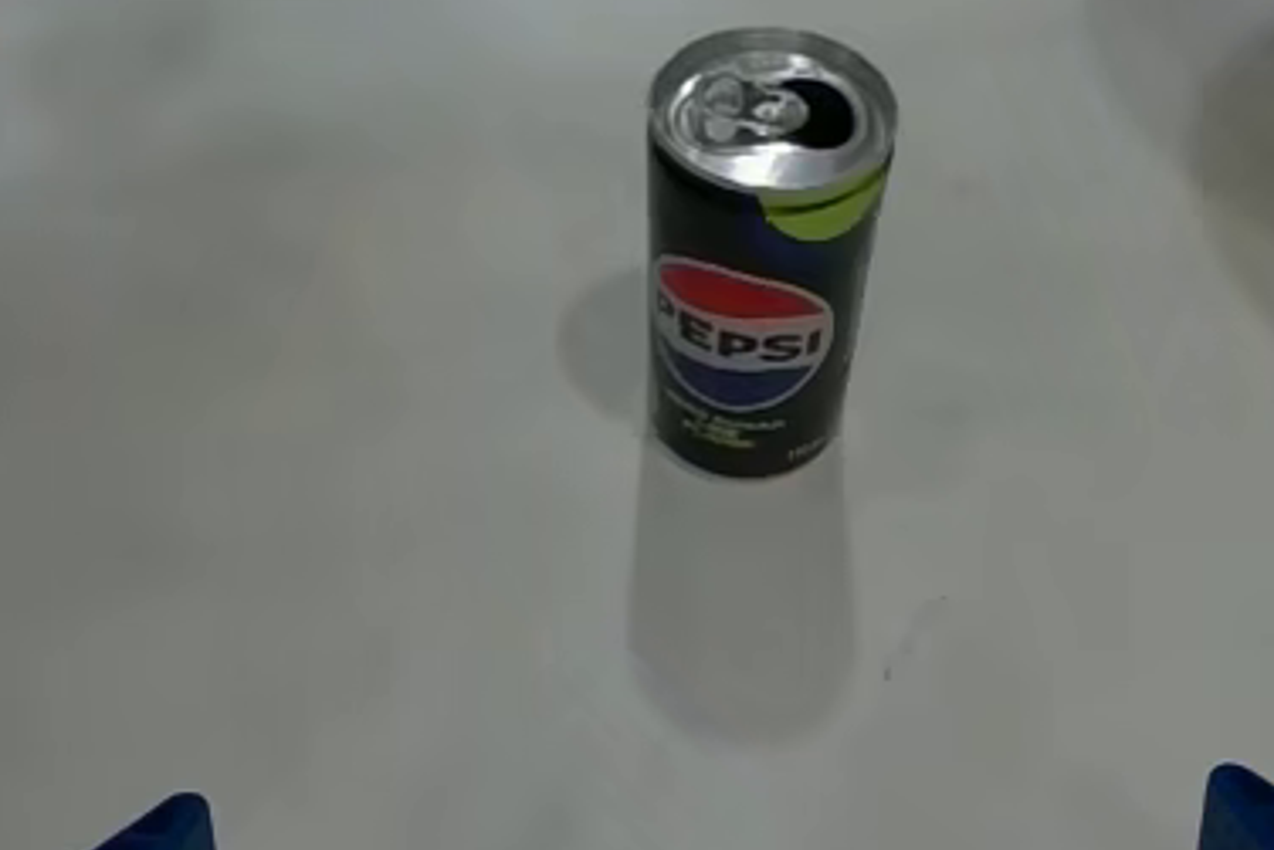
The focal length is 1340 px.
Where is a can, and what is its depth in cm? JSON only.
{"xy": [764, 181], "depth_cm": 26.4}
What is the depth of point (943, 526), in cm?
33.6
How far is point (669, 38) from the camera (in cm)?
44.9
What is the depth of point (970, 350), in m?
0.372
